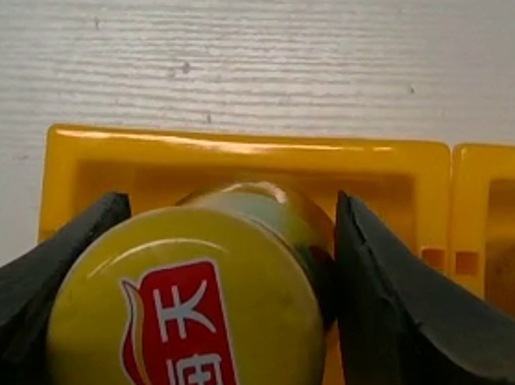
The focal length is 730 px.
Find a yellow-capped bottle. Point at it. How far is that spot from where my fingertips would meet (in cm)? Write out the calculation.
Where the fingertips would meet: pixel (233, 213), depth: about 14.9 cm
Yellow-capped bottle: pixel (192, 314), depth: about 9.3 cm
Forward = object depth - fingertip depth = 9.3 - 14.9 = -5.6 cm
Right of the fingertips: about -0.3 cm
Down from the fingertips: about 0.7 cm
Distance = sqrt(forward^2 + right^2 + down^2) = sqrt((-5.6)^2 + (-0.3)^2 + 0.7^2) = 5.7 cm
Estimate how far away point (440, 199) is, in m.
0.210
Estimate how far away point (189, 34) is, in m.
0.294
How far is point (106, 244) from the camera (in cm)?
9.6
